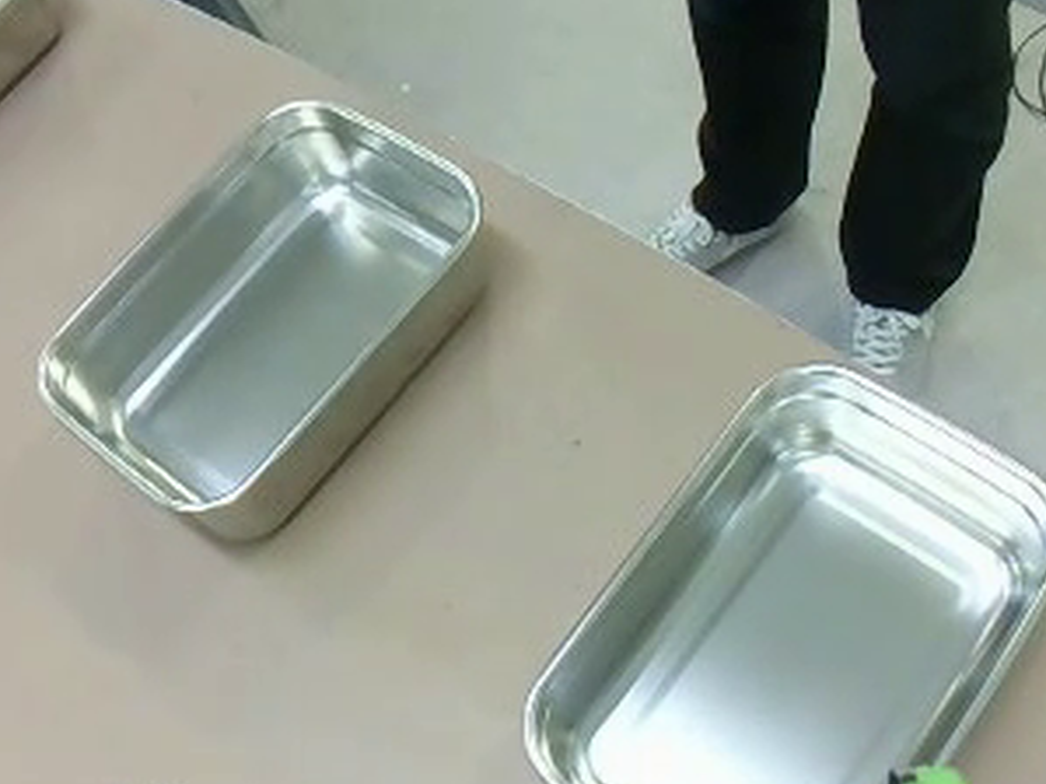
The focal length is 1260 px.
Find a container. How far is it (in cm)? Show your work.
Position in the image: (802, 645)
Edge pixels: (644, 535), (953, 748)
Span in the image = √((953 - 644)² + (748 - 535)²) = 375 px
Physical span ≈ 13.3 cm
Depth = focal length × physical span / span in the image = 1260 × 13.3 / 375 = 44.7 cm
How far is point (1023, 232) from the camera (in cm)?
149.8
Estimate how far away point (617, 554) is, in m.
0.491
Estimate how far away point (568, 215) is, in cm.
56.3
